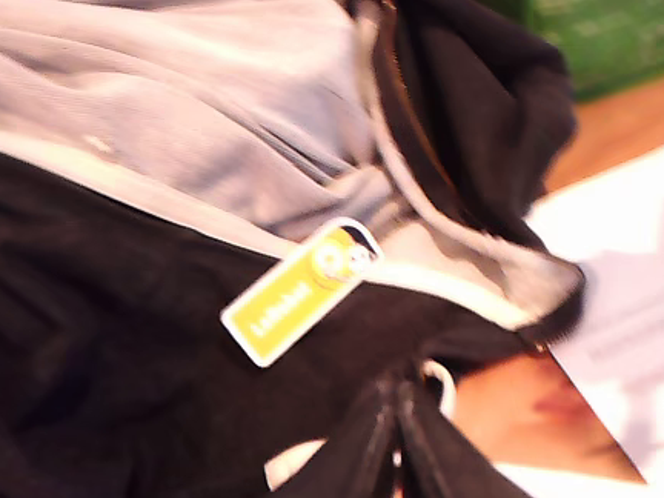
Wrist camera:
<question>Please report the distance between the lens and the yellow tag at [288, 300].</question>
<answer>Depth: 37.5 cm.</answer>
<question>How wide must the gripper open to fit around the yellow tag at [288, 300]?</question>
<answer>3.9 cm wide.</answer>
